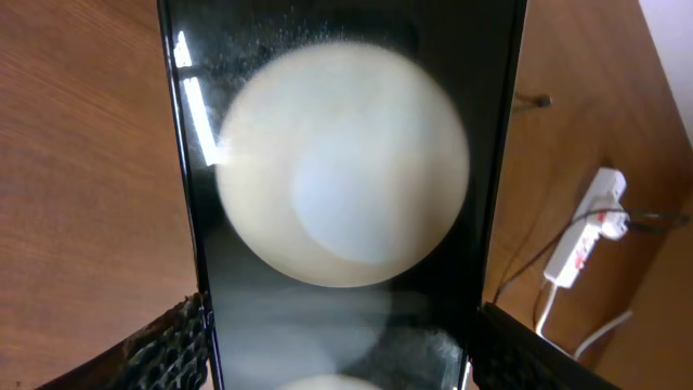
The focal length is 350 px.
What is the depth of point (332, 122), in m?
0.080
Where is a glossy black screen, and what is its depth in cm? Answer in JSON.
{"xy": [347, 163], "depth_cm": 8.2}
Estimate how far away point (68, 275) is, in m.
0.248
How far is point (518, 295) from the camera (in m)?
0.552
